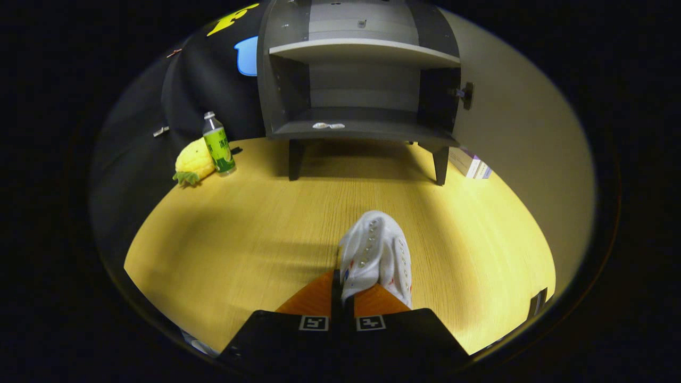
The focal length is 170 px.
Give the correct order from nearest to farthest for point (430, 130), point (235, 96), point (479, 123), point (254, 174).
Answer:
point (479, 123) < point (430, 130) < point (254, 174) < point (235, 96)

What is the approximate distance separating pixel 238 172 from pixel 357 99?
42.5 centimetres

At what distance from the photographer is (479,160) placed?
13.20 inches

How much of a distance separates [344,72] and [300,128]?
1.044ft

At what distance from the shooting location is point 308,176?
1.195 ft

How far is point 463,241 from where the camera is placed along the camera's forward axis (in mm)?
231

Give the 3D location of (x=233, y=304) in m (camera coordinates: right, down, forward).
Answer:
(-0.151, 0.165, 0.155)

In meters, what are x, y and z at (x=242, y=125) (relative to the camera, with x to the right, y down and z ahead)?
(-0.421, -0.345, 0.567)

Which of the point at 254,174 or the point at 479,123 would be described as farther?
the point at 254,174

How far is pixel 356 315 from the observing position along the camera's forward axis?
0.241ft

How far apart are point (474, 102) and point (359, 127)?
205mm

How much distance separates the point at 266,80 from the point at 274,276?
35.2cm

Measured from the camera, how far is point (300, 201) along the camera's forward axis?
1.004ft

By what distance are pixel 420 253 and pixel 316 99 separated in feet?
1.776

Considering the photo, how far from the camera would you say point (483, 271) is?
0.596 ft

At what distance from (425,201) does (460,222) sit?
0.083 m

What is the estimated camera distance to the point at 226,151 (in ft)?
1.188

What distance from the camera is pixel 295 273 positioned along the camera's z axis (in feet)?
0.674

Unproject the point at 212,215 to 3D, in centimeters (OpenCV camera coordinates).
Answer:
(-26.8, 3.9, 27.6)

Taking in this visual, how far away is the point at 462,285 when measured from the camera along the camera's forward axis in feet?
0.566

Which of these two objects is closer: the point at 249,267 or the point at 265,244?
the point at 249,267

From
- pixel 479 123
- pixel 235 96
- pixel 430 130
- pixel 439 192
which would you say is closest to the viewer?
pixel 479 123

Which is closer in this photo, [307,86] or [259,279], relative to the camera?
[259,279]
